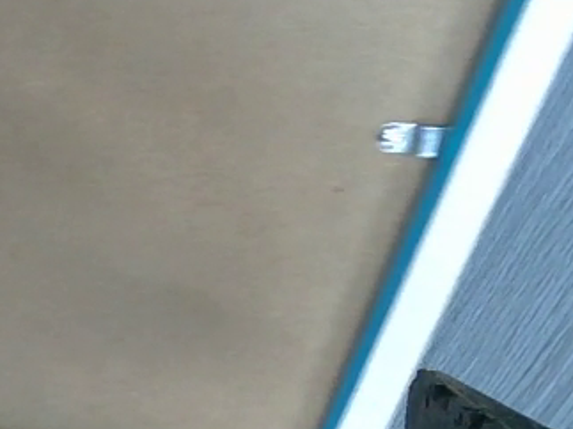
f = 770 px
please estimate depth for the surface at column 38, row 34
Reply in plain English.
=> The camera is 18.1 cm from the surface at column 38, row 34.
How far away does the surface at column 68, row 231 sit from the point where this was shot? Reply in plain English.
=> Estimated at 20.1 cm.
Distance of the surface at column 357, row 259 from the lens? Reply in plain English.
=> Close to 22.2 cm.
Distance from the surface at column 442, row 158 to the surface at column 240, row 252? Reply in plain English.
=> About 6.0 cm apart.
Estimate depth: the surface at column 240, row 252. Reply in plain English.
=> Looks like 21.4 cm.
Give me the depth of the surface at column 227, row 201. Reply in plain English.
=> 20.8 cm from the camera.
What's the distance to the surface at column 499, row 309 from the camera position? Reply in plain English.
=> Roughly 23.9 cm from the viewpoint.
What is the depth value of the surface at column 442, row 158? Reply in plain English.
=> 21.6 cm.
